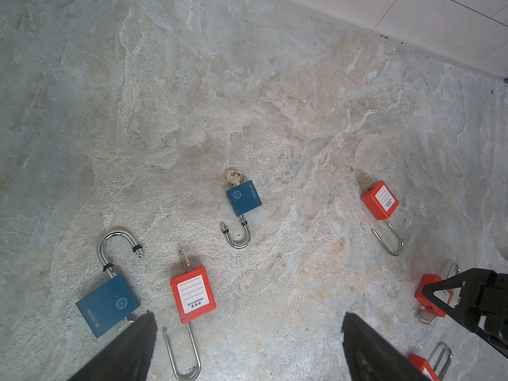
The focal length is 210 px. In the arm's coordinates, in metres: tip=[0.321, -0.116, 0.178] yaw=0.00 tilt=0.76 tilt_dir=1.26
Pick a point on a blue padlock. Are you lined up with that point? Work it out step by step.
Blue padlock: at (243, 197)
Going straight down, the gripper lands at: (207, 286)
Offset right in the picture: about 0.043 m
Offset up in the picture: about 0.099 m
Picture right, in the arm's axes = (cos(yaw), sin(yaw)) = (cos(0.00), sin(0.00)) = (1.000, 0.000)
Picture up, in the arm's axes = (-sin(yaw), cos(yaw)) = (0.000, 1.000)
Move = offset right * picture right + offset up * picture up = 0.043 * (1.000, 0.000) + 0.099 * (0.000, 1.000) = (0.043, 0.099) m
Target = tip + move = (0.321, -0.116) + (0.043, 0.099) = (0.364, -0.017) m
Distance to move = sqrt(0.043^2 + 0.099^2) = 0.108 m
Lined up (within 0.02 m)? 0.108 >= 0.02, so no
